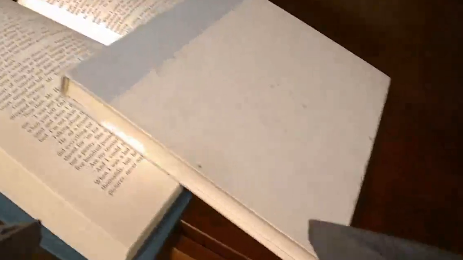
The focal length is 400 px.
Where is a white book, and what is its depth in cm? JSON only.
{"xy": [253, 110], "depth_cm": 27.7}
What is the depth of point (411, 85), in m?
0.401
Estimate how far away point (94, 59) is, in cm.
26.8
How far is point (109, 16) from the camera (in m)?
0.351
